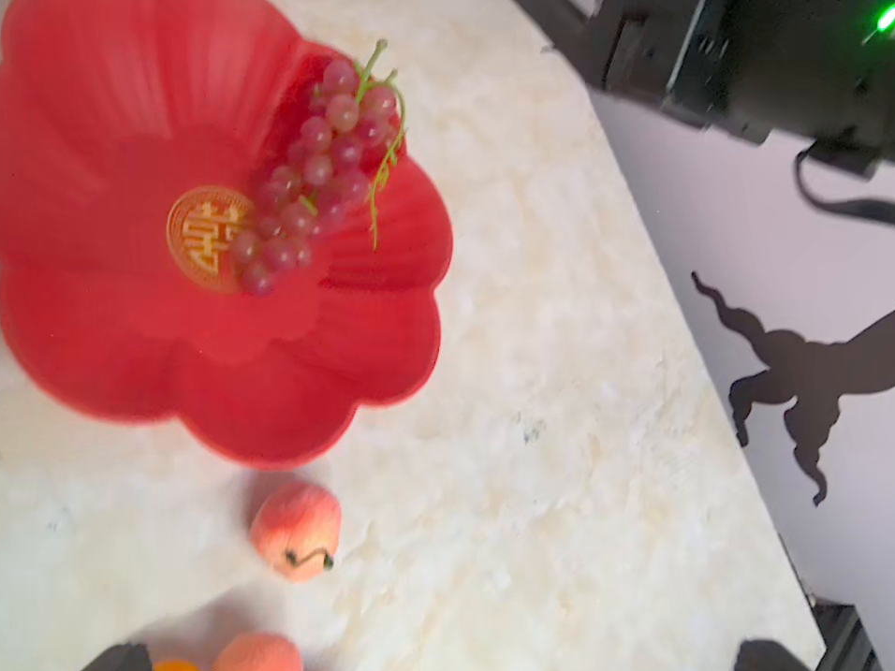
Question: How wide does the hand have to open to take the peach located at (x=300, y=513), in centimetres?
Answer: 4.1 centimetres

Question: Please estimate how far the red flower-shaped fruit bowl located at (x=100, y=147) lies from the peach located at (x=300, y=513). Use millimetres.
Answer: 203 millimetres

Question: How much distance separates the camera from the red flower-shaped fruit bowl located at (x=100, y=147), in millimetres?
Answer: 324 millimetres

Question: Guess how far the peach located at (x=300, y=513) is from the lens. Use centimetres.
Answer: 29.7 centimetres

